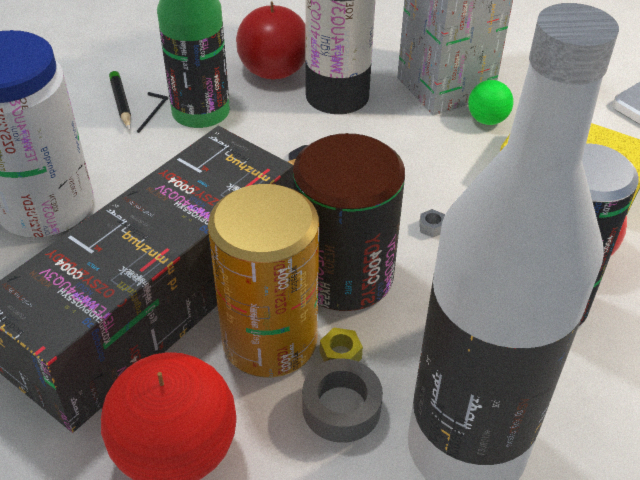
What distance separates the can @ <266, 278> from the camera, in cm? -> 48.5 centimetres
What depth does the camera see point <119, 325> at, in cm? -> 51.6 centimetres
How far is point <301, 164> from where the picture was taken, in cm? -> 54.6 centimetres
Can you tell how far the pencil @ <120, 97> is from the camera, in cm? -> 76.2 centimetres
Pick the farther one: point <503, 278> or point <237, 375>. -> point <237, 375>
What's the distance to point <453, 387> from the camera position, in cm? -> 43.4 centimetres
Distance of point <189, 179> from the lens, in cm? -> 58.6 centimetres
